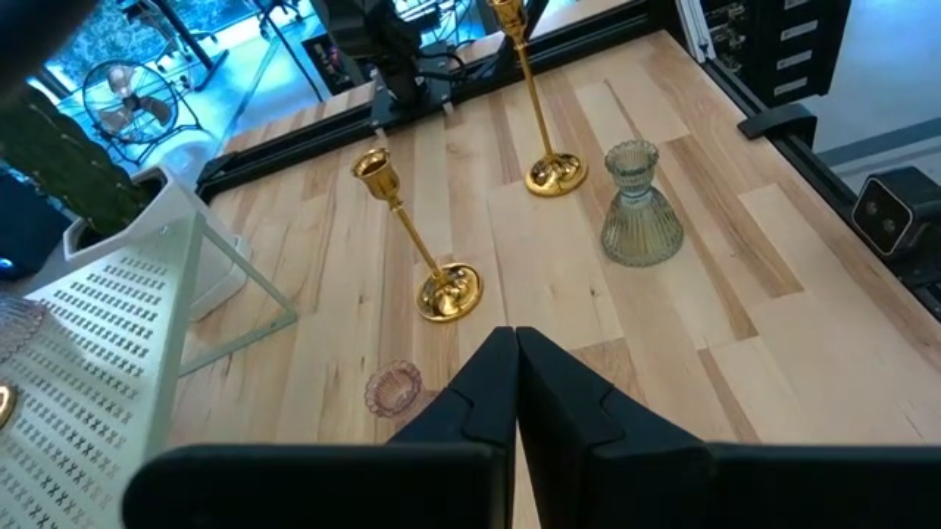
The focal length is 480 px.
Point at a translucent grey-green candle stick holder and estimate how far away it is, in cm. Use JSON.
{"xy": [641, 229], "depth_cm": 40.8}
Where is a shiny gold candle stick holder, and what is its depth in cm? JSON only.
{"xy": [452, 285], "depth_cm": 46.4}
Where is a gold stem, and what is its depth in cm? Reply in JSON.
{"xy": [521, 44], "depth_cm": 42.2}
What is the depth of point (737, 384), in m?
0.330
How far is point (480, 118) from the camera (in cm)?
68.6
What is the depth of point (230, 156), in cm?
84.4
